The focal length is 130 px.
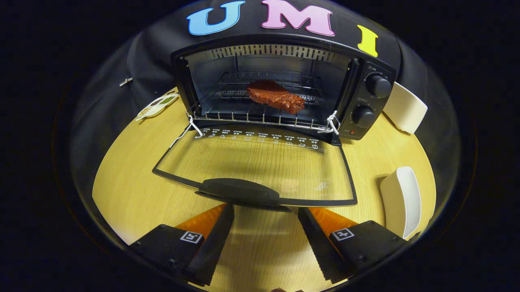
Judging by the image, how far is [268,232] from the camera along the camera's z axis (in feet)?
0.421

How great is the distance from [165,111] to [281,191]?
1.447 ft

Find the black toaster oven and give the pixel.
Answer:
(281,81)

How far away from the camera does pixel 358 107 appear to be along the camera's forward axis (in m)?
0.147

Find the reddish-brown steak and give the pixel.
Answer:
[276,96]

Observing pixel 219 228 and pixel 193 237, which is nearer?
pixel 193 237

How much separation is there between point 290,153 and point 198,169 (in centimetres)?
15.2

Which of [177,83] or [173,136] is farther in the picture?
[173,136]

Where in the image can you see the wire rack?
(243, 115)

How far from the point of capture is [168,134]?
255 millimetres

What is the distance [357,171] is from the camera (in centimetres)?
18.4

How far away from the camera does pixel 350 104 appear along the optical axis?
0.482 feet

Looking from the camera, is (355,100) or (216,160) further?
(216,160)

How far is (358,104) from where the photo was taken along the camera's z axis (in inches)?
5.60

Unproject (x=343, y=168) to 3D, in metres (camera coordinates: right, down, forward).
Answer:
(0.130, 0.032, 0.188)

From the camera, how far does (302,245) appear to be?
0.366 feet

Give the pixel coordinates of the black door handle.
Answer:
(240, 190)

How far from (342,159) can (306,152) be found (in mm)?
69

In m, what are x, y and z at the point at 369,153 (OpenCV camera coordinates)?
(0.220, 0.005, 0.212)

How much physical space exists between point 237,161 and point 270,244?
14.6cm

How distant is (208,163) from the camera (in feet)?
0.664
